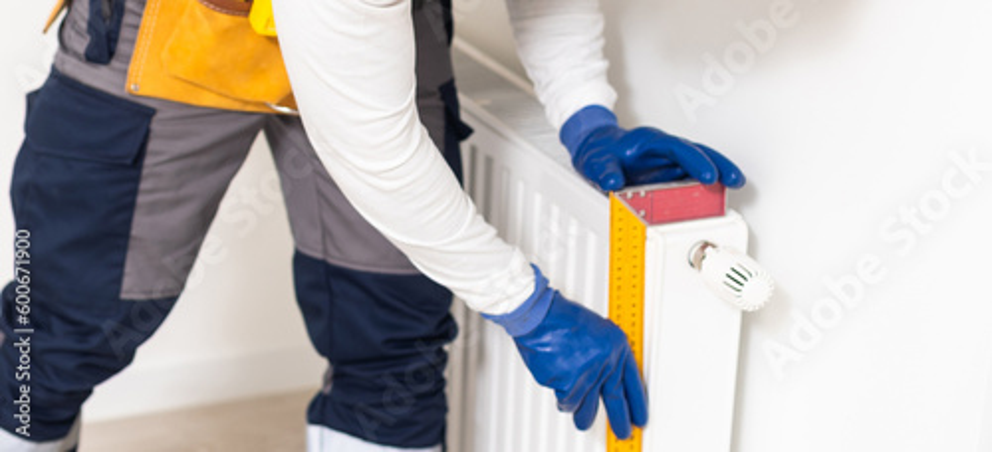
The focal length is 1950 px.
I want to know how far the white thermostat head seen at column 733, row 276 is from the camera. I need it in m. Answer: Depth: 1.876 m.
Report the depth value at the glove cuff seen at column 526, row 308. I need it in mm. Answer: That's 1986 mm.
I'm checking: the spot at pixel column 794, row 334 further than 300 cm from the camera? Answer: No
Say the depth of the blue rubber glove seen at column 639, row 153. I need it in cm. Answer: 199.3 cm, roughly.
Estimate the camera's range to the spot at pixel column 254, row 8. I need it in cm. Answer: 195.9 cm, roughly.
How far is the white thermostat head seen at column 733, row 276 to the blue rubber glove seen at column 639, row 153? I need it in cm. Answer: 18.8 cm
